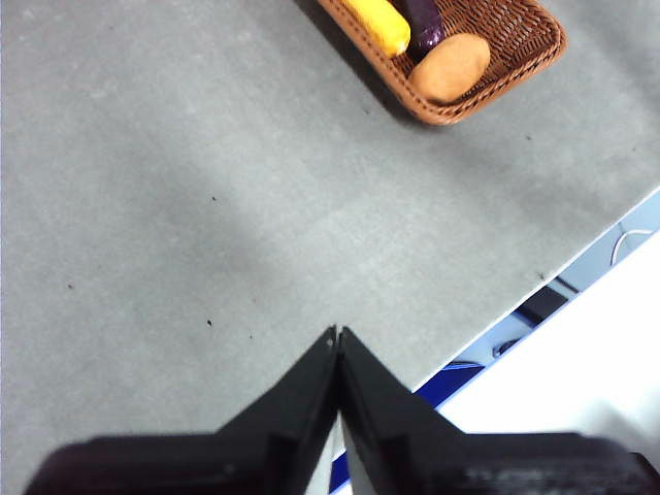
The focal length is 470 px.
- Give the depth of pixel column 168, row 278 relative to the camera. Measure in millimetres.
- about 421 mm
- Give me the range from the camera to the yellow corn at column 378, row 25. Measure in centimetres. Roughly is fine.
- about 50 cm
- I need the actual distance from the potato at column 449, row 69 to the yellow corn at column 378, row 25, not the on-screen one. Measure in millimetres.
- about 88 mm
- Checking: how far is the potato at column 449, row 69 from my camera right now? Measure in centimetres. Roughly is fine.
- about 49 cm
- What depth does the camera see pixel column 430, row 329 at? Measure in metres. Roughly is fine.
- about 0.43 m
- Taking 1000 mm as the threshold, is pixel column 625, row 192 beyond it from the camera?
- nope
